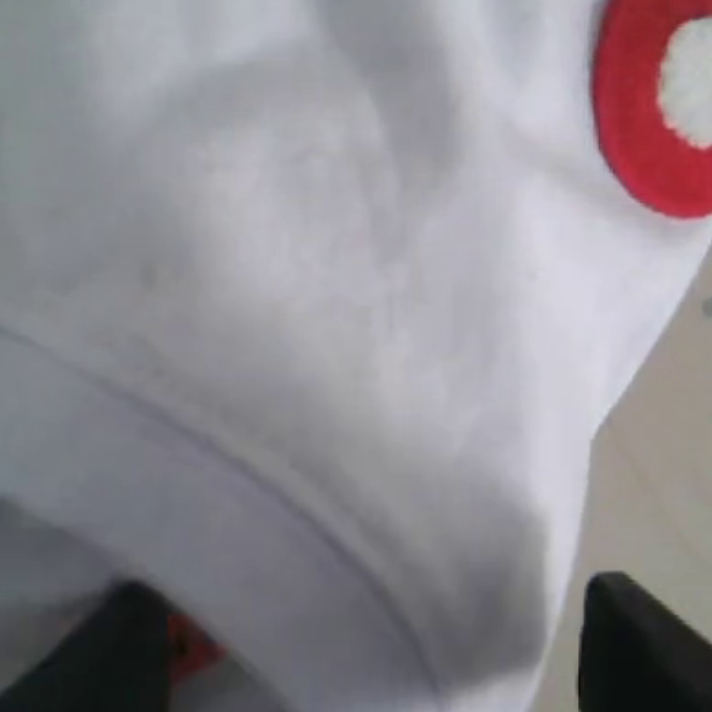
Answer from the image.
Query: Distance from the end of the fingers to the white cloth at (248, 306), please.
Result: 2.0 in
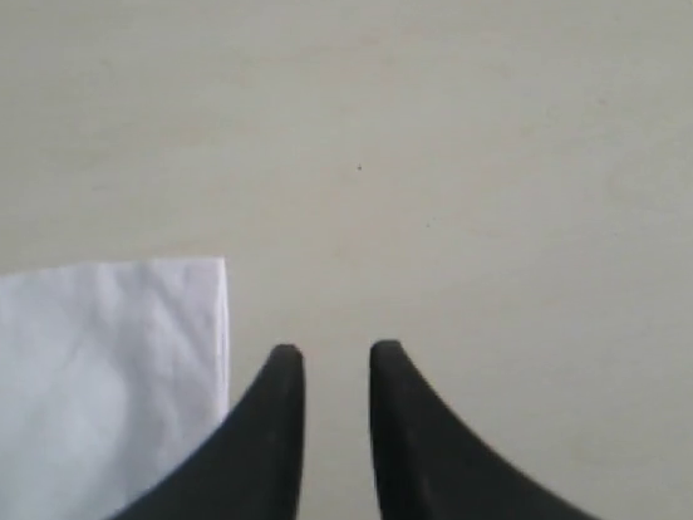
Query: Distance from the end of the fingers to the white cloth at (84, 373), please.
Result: 3.3 in
